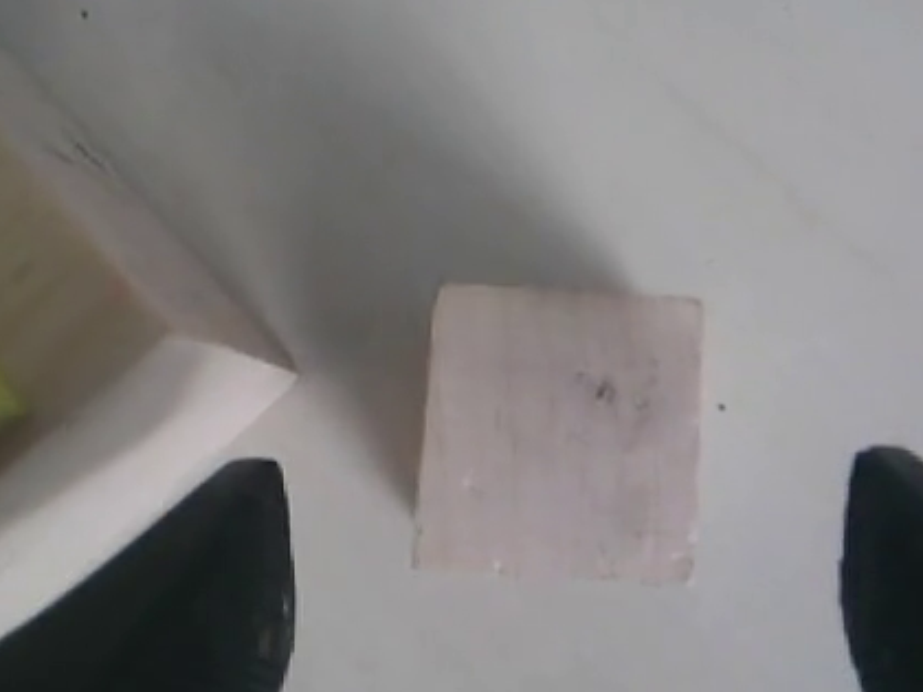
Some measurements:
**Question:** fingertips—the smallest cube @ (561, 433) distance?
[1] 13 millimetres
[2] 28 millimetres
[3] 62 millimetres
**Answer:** [2] 28 millimetres

